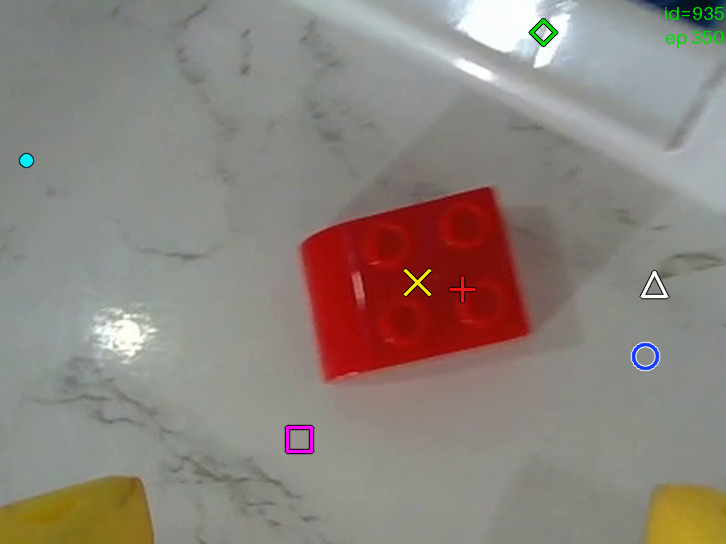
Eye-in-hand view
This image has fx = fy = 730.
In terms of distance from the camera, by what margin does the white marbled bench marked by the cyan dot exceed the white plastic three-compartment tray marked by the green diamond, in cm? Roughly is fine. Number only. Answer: 7
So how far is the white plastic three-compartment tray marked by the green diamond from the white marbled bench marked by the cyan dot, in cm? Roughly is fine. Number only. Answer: 14
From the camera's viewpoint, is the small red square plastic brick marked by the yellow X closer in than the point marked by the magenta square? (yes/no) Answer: yes
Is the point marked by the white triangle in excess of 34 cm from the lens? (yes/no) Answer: no
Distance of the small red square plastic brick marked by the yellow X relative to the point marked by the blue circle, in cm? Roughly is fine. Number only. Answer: 5
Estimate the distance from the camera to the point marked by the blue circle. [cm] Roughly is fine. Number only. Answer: 16
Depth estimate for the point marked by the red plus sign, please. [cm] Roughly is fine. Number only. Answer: 14
